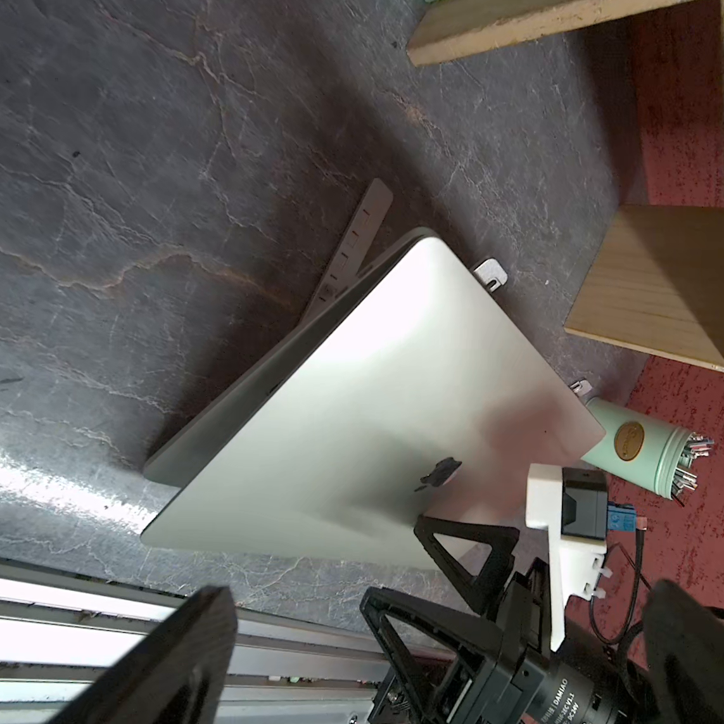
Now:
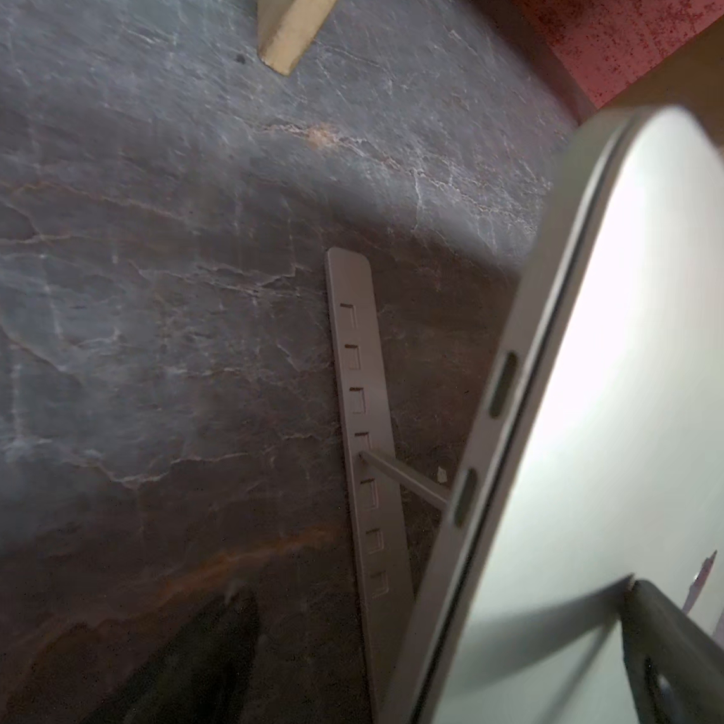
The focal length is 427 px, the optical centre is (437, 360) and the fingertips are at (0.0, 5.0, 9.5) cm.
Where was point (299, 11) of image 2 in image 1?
[460, 41]
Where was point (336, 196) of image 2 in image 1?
[399, 151]
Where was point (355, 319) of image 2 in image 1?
[366, 222]
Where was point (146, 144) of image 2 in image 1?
[319, 70]
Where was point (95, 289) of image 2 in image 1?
[262, 129]
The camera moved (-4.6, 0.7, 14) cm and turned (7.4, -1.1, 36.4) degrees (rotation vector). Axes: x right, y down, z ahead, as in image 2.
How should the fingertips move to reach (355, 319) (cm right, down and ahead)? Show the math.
Match in image 1: (366, 222)
Lens distortion: small, but non-square pixels can throw off triangulation
Depth by eye ≈ 18.1 cm
Right of the camera = (x - centre x) × depth / focal length = (355 - 437) × 18.1 / 427 = -3.5 cm
Down from the camera = (y - centre y) × depth / focal length = (319 - 360) × 18.1 / 427 = -1.7 cm
Offset = (right, down, depth) - fingertips = (-3.5, -1.7, 18.1) - (0.0, 5.0, 9.5) = (-3.5, -6.7, 8.6) cm
Between the fingers? no
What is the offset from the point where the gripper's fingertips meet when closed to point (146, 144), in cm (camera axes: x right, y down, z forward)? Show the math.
Match in image 1: (319, 70)
Lens distortion: small, but non-square pixels can throw off triangulation
Depth by eye ≈ 14.4 cm
Right of the camera ≈ -9.9 cm
Down from the camera ≈ -6.9 cm
Offset = (right, down, depth) - fingertips = (-9.9, -6.9, 14.4) - (0.0, 5.0, 9.5) = (-9.9, -11.9, 4.9) cm
Between the fingers? no
